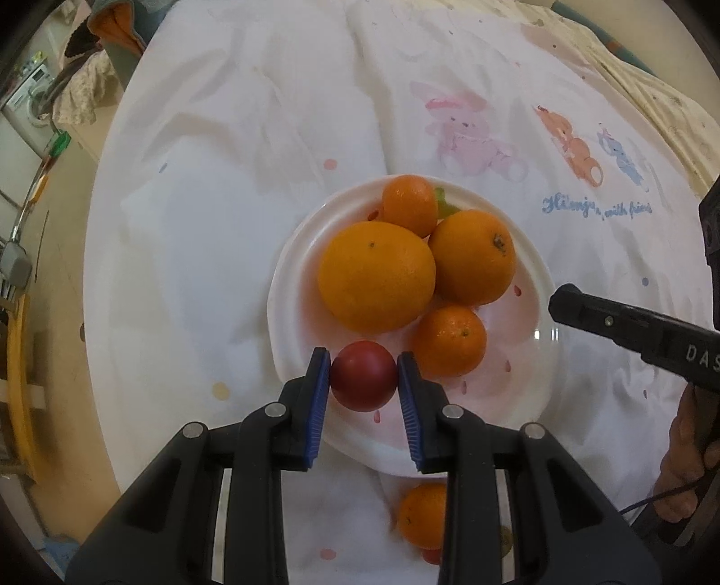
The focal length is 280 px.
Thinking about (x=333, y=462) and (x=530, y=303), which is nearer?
(x=333, y=462)

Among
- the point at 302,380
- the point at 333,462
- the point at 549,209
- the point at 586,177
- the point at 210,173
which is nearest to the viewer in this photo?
the point at 302,380

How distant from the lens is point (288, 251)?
0.522ft

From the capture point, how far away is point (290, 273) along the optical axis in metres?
0.157

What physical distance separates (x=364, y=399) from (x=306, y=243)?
9.8 cm

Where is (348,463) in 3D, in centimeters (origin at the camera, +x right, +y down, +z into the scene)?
(-0.7, 10.2, 13.9)

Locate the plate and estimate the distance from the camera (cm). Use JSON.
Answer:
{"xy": [531, 360], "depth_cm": 16.5}

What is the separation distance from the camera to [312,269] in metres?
0.164

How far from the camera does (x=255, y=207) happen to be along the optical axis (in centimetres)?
18.2

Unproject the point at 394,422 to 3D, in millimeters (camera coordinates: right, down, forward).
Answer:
(20, 79, 150)

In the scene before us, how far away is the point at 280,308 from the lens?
14.9 cm

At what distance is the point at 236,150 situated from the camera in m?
0.192

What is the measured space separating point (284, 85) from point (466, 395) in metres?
0.324

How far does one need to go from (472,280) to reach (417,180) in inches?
2.71

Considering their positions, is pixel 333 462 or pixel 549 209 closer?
pixel 333 462

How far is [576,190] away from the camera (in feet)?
0.708

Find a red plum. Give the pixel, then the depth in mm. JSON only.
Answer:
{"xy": [363, 381], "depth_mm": 108}

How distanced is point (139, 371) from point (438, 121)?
0.329 m

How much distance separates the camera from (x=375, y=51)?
0.828 feet
